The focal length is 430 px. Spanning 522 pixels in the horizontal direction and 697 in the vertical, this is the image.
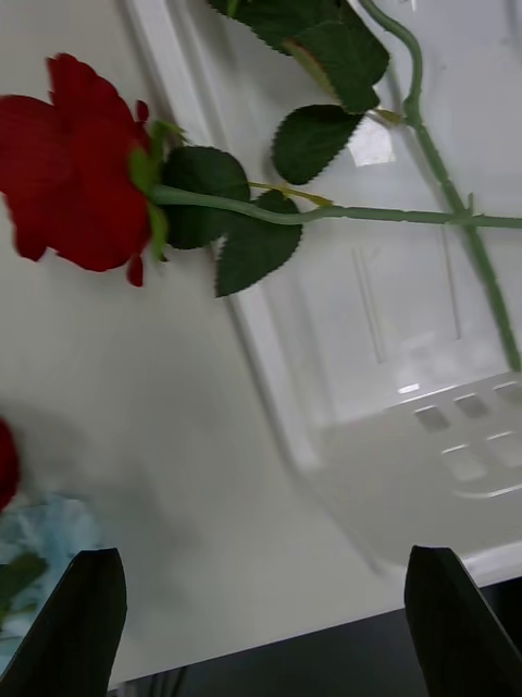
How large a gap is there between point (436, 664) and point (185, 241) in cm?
18.0

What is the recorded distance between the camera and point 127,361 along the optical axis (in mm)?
271

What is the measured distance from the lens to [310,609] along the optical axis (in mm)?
359

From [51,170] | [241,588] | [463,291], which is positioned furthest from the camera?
[241,588]

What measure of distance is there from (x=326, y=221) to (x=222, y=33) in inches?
4.09

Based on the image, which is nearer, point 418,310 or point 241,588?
point 418,310

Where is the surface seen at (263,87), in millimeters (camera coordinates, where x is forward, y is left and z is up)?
(211, -4, 130)

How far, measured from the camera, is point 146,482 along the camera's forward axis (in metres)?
0.306

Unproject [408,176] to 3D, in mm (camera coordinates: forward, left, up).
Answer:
(224, -81, 91)

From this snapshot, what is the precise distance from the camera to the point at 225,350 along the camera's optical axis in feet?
0.885

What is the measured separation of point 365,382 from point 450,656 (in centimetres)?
18.9

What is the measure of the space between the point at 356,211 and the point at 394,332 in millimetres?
76

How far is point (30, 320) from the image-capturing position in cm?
26.0

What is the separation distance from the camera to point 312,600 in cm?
35.5

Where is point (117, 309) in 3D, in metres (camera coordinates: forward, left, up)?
(0.259, 0.083, 0.024)

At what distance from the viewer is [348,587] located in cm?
35.0

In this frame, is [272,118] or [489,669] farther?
[272,118]

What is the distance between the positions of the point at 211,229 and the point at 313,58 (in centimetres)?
7.9

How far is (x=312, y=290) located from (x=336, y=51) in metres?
0.115

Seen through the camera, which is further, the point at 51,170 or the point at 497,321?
the point at 497,321

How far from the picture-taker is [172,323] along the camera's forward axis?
26.3 cm

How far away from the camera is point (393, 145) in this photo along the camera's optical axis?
219mm

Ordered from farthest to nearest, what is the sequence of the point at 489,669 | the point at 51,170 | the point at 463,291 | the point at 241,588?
the point at 241,588 > the point at 463,291 > the point at 51,170 > the point at 489,669
